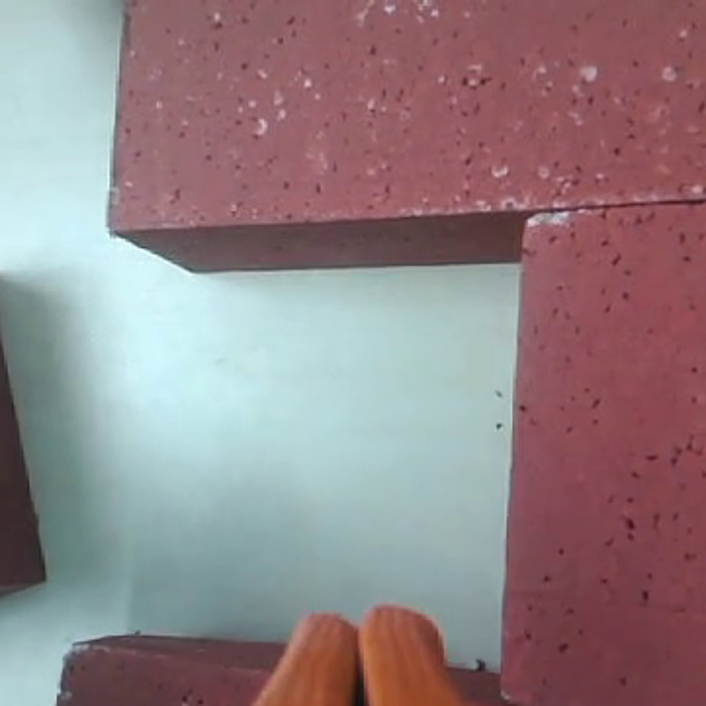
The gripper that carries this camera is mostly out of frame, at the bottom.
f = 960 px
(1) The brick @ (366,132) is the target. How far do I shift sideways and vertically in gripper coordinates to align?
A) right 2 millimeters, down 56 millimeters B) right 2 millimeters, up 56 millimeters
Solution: B
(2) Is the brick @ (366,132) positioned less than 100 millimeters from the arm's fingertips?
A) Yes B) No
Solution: B
